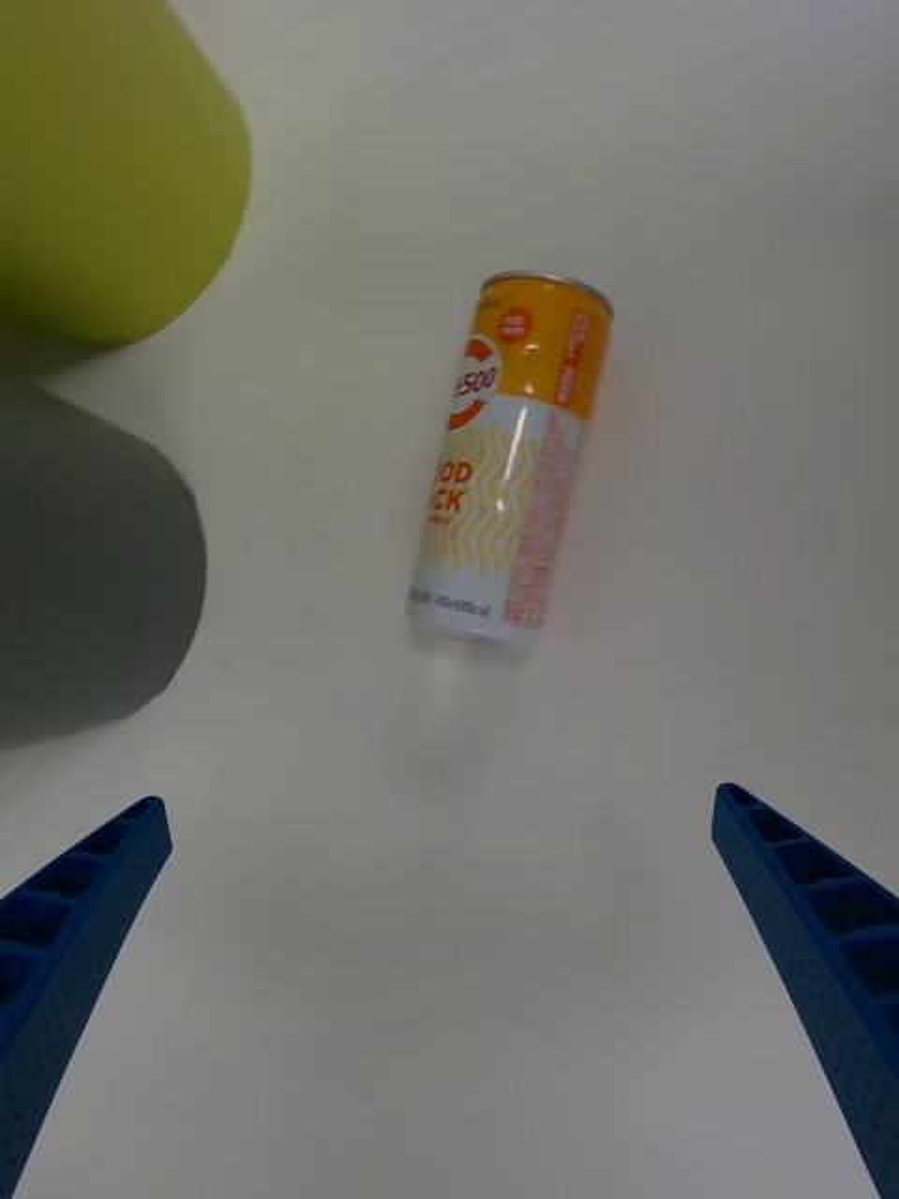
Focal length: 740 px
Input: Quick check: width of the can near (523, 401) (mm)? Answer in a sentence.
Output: The can near (523, 401) is approximately 50 mm in width.
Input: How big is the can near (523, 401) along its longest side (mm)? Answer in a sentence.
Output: The actual length of the can near (523, 401) is close to 131 mm.
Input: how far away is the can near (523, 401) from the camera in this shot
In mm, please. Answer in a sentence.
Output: The distance between the camera and the can near (523, 401) comes out to 258 mm.
